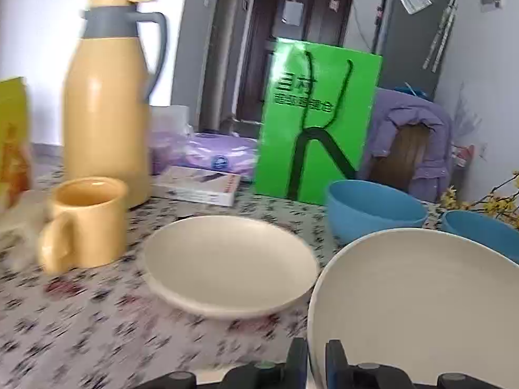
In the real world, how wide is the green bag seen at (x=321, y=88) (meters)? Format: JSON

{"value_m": 0.176}

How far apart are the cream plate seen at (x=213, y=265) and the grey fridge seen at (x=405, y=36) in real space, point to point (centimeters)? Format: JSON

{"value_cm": 309.9}

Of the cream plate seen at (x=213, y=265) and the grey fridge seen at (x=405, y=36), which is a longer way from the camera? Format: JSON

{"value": "grey fridge"}

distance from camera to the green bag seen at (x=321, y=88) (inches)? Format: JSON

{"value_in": 23.9}

